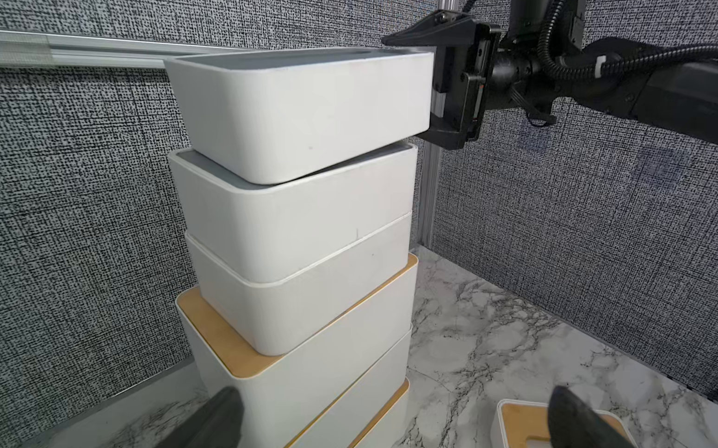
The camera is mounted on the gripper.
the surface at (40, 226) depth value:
0.446 m
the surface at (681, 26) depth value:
0.452 m
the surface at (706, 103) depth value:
0.223 m
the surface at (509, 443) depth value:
0.386 m
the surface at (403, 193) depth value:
0.285 m
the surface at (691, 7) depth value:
0.438 m
